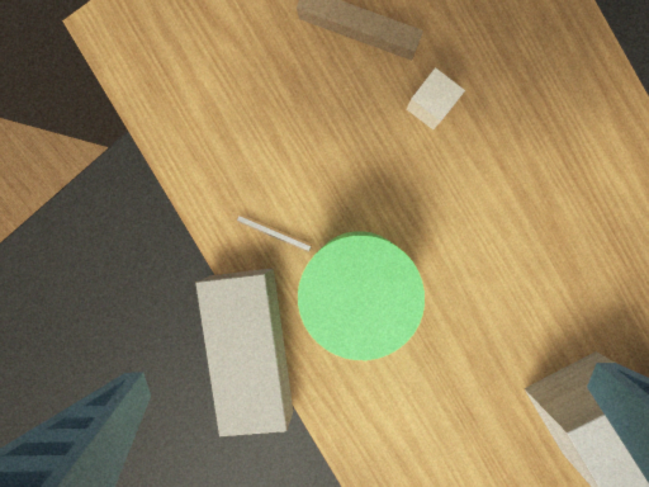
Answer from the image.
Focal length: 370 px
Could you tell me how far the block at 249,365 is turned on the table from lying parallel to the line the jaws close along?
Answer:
84°
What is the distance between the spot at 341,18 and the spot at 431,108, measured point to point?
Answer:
7 cm
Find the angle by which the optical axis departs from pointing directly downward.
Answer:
6°
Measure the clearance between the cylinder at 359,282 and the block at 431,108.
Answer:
6 cm
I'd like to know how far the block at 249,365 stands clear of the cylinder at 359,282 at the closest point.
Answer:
2 cm
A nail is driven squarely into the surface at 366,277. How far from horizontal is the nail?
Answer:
90°
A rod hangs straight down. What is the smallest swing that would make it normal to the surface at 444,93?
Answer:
0°
